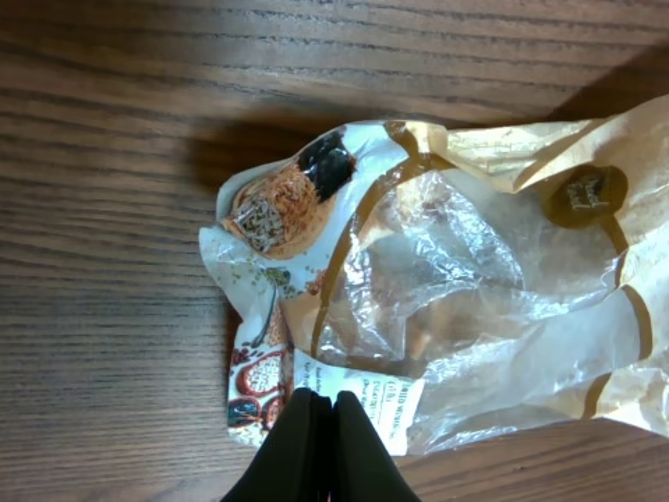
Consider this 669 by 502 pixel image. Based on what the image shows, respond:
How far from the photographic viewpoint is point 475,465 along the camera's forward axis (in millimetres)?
240

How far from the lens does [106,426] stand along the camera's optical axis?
6.47 inches

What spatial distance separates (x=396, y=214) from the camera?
0.470 ft

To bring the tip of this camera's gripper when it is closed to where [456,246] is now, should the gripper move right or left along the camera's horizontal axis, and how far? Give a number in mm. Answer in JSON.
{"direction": "right", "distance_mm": 44}

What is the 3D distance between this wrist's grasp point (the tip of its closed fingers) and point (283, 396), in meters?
0.051

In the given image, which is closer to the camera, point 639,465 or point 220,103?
point 220,103

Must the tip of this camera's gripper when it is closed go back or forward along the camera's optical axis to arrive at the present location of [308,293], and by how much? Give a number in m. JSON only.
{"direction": "forward", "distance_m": 0.023}

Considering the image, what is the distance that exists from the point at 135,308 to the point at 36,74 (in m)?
0.073

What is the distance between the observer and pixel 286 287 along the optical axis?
0.118 meters

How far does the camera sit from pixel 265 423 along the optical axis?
0.151 metres

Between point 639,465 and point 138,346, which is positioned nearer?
point 138,346

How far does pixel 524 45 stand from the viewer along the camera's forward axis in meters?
0.144

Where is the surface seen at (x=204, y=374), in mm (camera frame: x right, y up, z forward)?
(-48, -46, 166)

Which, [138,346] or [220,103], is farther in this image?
[138,346]

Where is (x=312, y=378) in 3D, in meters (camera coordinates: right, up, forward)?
(-0.006, -0.036, 0.128)

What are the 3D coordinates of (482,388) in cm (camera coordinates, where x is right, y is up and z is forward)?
(5.2, -4.9, 16.1)

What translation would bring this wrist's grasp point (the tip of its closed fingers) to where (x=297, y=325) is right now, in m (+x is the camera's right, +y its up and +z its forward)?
(-0.007, 0.014, 0.027)

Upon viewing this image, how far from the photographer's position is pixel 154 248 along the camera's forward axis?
140 mm

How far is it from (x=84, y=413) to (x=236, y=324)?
64mm

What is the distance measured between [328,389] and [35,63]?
0.114m

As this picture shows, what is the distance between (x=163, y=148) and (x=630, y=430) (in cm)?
29.5

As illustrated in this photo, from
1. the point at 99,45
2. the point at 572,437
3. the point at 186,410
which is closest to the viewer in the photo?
the point at 99,45

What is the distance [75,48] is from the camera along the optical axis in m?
0.111

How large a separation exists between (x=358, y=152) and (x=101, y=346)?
0.353ft

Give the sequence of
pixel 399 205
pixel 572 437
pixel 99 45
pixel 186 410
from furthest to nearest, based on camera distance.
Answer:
1. pixel 572 437
2. pixel 186 410
3. pixel 399 205
4. pixel 99 45

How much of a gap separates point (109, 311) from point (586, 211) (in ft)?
0.519

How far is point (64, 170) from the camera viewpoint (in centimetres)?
12.3
